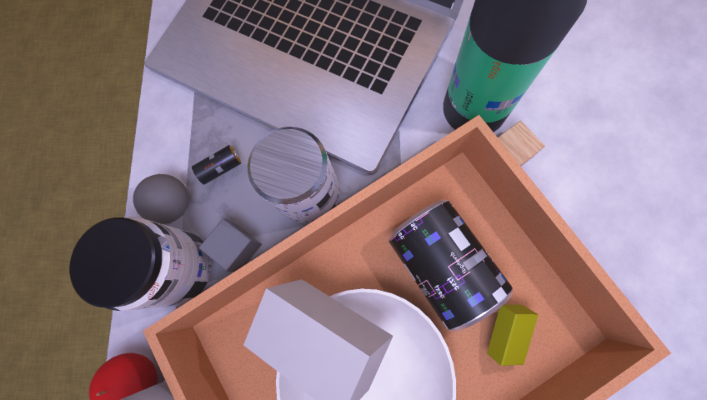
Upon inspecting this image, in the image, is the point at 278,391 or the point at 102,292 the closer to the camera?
the point at 102,292

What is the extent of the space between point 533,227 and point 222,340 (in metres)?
0.351

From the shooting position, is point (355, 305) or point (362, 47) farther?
point (362, 47)

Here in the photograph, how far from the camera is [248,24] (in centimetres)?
49.7

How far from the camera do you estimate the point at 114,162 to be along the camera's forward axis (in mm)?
1187

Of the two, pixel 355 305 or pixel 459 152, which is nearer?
pixel 355 305

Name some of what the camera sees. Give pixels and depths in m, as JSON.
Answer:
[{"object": "block", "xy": [317, 342], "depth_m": 0.297}, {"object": "can", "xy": [450, 266], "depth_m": 0.347}, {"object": "ball", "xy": [161, 198], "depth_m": 0.410}]

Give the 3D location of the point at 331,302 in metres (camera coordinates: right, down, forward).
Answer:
(-0.020, 0.092, 0.346)

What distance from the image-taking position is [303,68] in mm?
477

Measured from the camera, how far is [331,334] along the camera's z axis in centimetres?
29.3

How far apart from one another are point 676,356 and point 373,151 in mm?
372

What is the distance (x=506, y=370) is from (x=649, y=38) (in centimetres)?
42.5

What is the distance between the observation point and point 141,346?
42.9 centimetres

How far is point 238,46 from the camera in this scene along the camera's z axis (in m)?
0.492

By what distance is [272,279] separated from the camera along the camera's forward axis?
0.431 m

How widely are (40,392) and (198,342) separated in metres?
1.002

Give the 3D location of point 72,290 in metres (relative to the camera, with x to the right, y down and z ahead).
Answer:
(-0.808, 0.260, 1.107)

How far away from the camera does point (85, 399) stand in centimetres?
103.6
